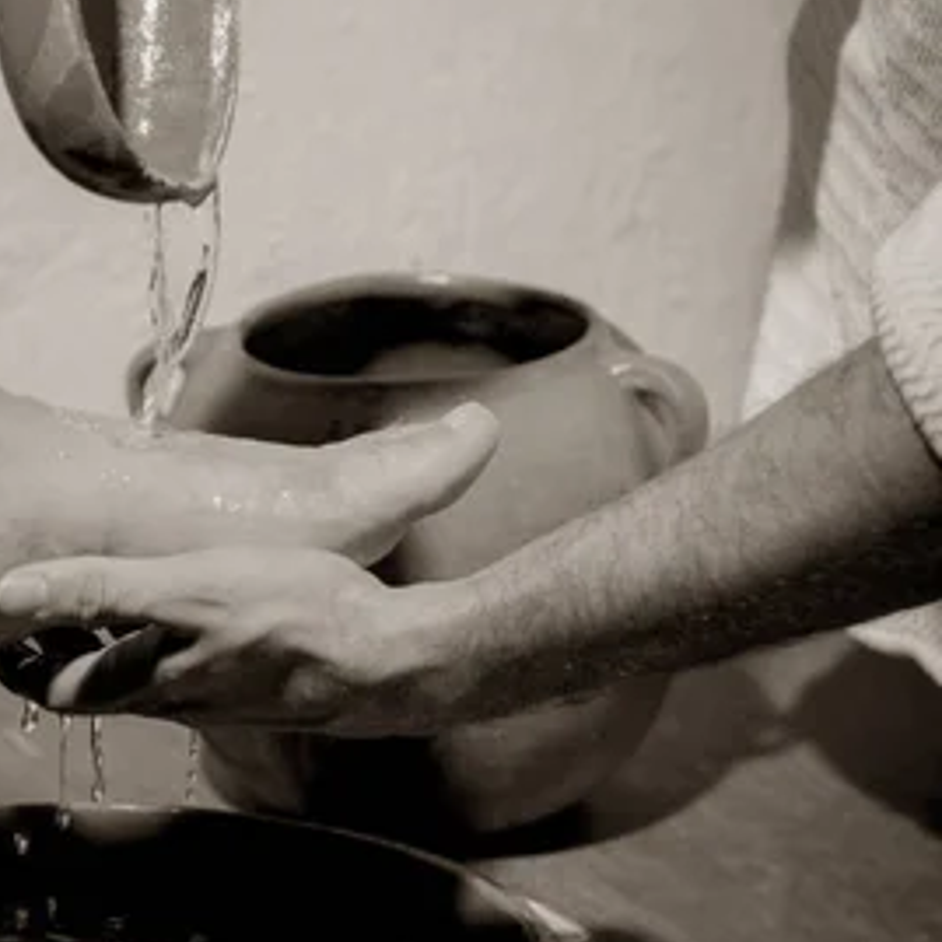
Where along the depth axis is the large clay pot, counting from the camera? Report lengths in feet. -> Roughly 4.8 feet.
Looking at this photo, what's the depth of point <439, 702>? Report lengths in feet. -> 4.2 feet.
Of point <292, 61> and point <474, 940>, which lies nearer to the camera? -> It looks like point <474, 940> is nearer.
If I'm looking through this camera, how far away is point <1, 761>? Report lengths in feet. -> About 5.5 feet from the camera.
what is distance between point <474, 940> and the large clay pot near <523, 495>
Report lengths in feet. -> Looks like 0.6 feet.
